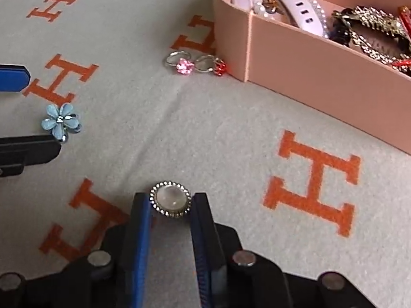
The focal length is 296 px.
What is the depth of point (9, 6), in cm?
29.2
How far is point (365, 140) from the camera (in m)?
0.137
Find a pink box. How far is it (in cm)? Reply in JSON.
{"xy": [351, 77], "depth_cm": 12.2}
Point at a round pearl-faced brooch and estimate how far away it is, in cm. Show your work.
Location: (170, 199)
Endpoints: (164, 215), (175, 182)
Span in the image = √((175 − 164)² + (215 − 182)²) = 35 px
Physical span ≈ 1.6 cm
Depth = focal length × physical span ÷ span in the image = 296 × 1.6 ÷ 35 = 13.5 cm
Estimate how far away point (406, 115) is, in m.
0.113
